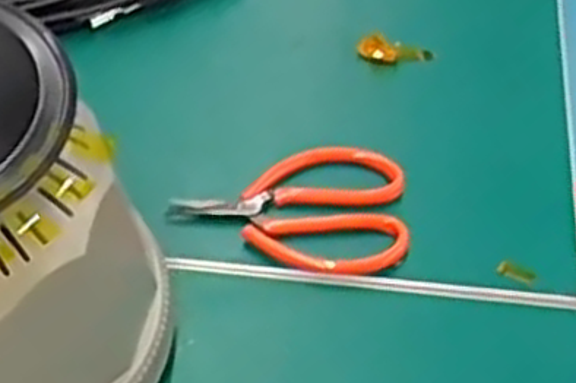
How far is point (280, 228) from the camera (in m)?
0.484
